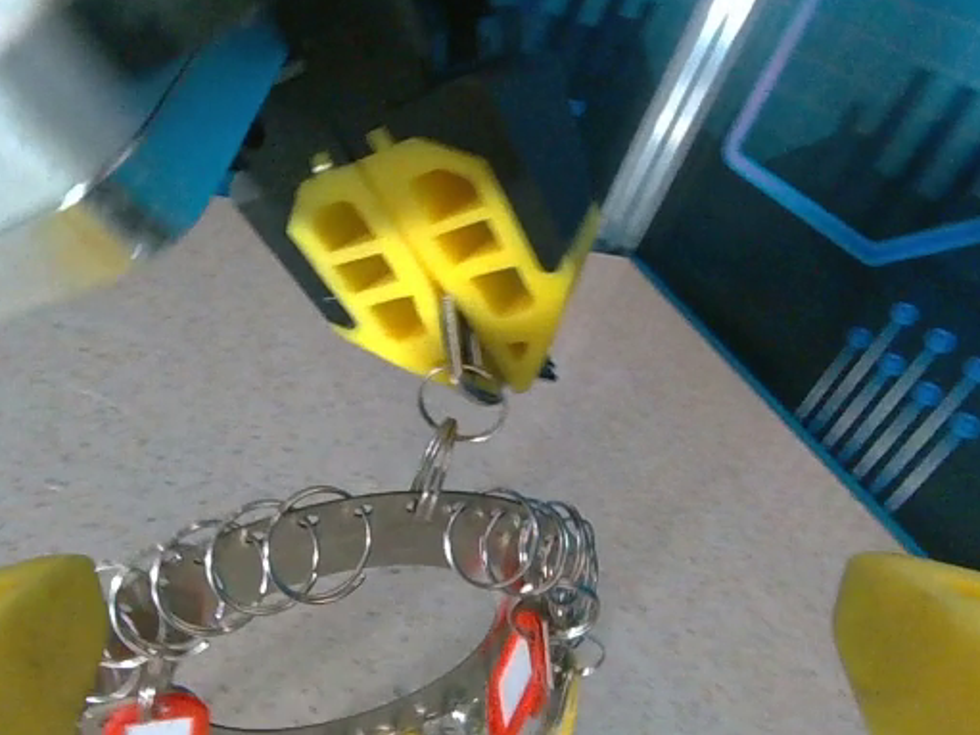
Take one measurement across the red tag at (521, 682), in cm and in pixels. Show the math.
Real size ≈ 1.5 cm
Opposite edges: (490, 680), (548, 684)
Size in the image = sqrt((548 - 490)^2 + (684 - 680)^2) = 58 px
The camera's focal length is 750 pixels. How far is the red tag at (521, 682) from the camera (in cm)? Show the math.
Depth = focal length * real size / size in the image = 750 * 1.5 / 58 = 19.4 cm
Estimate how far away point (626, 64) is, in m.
0.797
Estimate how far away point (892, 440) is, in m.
0.610
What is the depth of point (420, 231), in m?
0.131
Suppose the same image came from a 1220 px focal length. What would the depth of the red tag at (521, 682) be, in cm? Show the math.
Depth = focal length * real size / size in the image = 1220 * 1.5 / 58 = 31.6 cm
